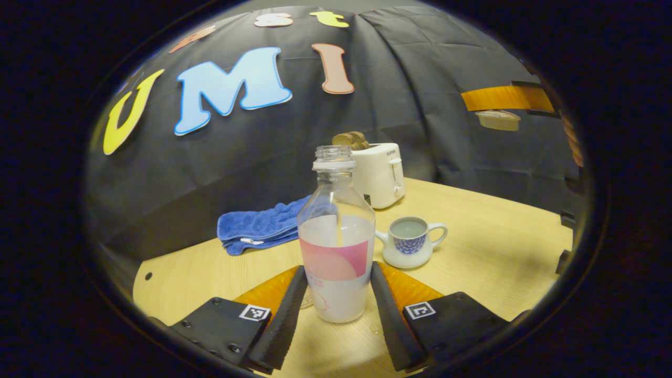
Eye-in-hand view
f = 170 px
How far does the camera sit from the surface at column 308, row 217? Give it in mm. 112 mm
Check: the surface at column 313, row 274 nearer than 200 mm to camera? Yes
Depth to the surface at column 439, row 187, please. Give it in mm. 503 mm
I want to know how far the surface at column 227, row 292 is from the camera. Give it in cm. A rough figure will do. 22 cm
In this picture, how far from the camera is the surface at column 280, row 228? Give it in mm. 389 mm
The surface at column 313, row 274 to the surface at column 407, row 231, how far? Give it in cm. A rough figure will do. 17 cm
